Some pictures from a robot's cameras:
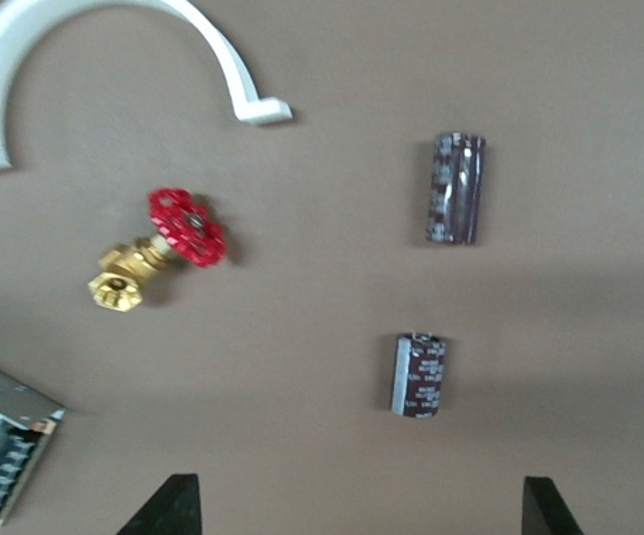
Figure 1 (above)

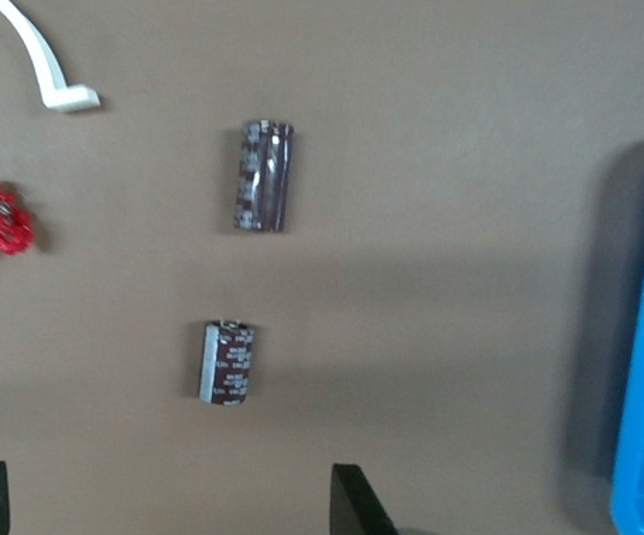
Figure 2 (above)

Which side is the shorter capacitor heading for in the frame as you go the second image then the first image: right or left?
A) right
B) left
A

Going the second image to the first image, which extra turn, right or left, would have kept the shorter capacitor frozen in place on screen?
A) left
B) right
B

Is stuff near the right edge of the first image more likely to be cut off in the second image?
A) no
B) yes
A

